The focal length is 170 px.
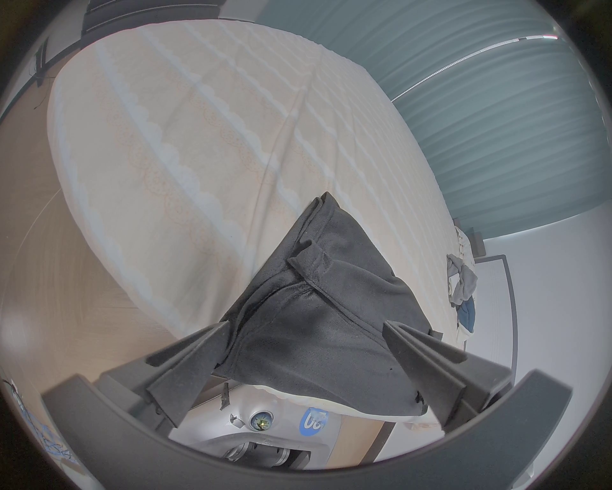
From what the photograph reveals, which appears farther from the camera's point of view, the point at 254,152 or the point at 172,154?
the point at 254,152

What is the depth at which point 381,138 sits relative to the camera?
38.0 cm

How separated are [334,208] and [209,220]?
0.403 ft

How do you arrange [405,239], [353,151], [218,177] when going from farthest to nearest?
[405,239]
[353,151]
[218,177]

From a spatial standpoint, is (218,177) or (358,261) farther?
(358,261)

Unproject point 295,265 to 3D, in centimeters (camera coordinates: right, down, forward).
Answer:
(-0.7, 1.6, 13.4)

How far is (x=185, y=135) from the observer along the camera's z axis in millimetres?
106

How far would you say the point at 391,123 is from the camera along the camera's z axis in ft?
1.773

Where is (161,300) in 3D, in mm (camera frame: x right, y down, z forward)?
(-98, 38, 88)

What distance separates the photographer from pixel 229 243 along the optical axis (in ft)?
0.388

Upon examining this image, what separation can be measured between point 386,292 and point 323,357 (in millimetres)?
120

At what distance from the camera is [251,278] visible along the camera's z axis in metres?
0.123

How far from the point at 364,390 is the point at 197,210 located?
261 millimetres

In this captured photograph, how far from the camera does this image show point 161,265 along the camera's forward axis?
0.090 metres

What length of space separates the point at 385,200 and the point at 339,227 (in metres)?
0.179

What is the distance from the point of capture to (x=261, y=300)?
118 millimetres

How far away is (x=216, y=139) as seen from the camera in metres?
0.123

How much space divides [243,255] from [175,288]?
5.5cm

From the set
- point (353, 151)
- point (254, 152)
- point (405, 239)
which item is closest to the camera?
point (254, 152)

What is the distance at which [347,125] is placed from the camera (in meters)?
0.274

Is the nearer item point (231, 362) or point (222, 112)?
point (231, 362)

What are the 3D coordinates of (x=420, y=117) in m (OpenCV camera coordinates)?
(0.956, -1.054, 0.969)

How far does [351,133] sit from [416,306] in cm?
34.3
